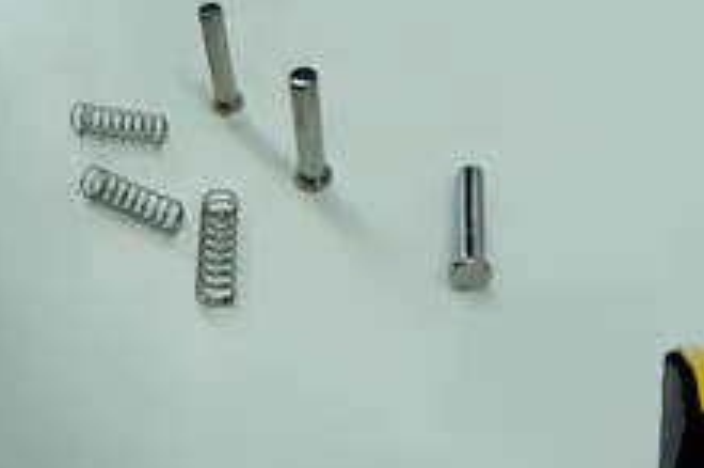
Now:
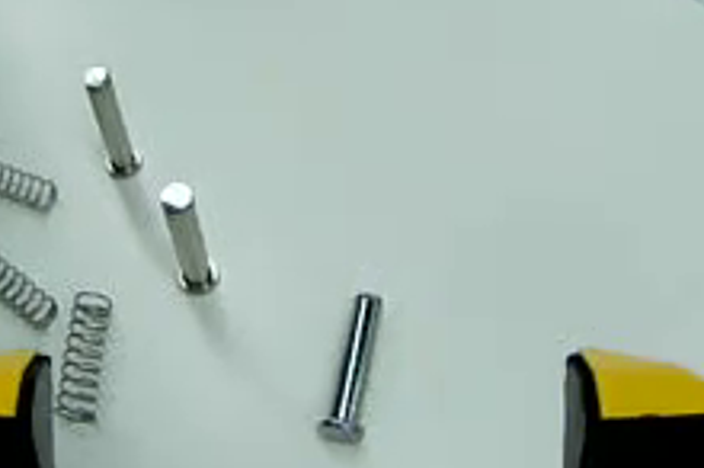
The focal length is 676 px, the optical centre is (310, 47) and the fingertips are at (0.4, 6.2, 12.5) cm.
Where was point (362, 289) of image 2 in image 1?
[465, 163]
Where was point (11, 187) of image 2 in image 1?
[123, 126]
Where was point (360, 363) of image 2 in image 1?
[475, 219]
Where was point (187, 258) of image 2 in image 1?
[306, 155]
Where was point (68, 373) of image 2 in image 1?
[206, 268]
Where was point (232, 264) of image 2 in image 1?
[341, 164]
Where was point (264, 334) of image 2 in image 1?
[381, 213]
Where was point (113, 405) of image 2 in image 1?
[248, 287]
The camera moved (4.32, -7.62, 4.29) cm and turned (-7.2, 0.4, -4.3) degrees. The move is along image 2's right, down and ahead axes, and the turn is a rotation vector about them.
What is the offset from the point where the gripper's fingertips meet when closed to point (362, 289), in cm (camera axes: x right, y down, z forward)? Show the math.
Match in image 1: (465, 163)
Lens distortion: small
Corrected for the turn = (465, 163) rotated by (7.2, -0.4, 4.3) degrees = (452, 88)
Parallax in y = 88 - 289 = -201 px
Pixels from centre = 88 - 47 = 41 px
Depth = (focal length * move down - pixels from centre * move ahead) / parallax = (676 * (-7.62) - 41 * 4.29) / (-201) = (-5151.12 - 175.89) / (-201) = -5327.01 / (-201) = 26.5 cm
Right of the camera ≈ 2.1 cm
Down from the camera ≈ 10.0 cm
Offset = (right, down, depth) - fingertips = (2.1, 10.0, 26.5) - (0.4, 6.2, 12.5) = (1.7, 3.8, 14.0) cm
Between the fingers? no
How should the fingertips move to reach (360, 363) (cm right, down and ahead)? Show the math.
Match in image 1: (475, 219)
Lens distortion: too large to triangulate
Depth by eye ≈ 23.3 cm
Right of the camera ≈ 1.9 cm
Down from the camera ≈ 11.8 cm
Offset = (right, down, depth) - fingertips = (1.9, 11.8, 23.3) - (0.4, 6.2, 12.5) = (1.5, 5.6, 10.8) cm
Between the fingers? no
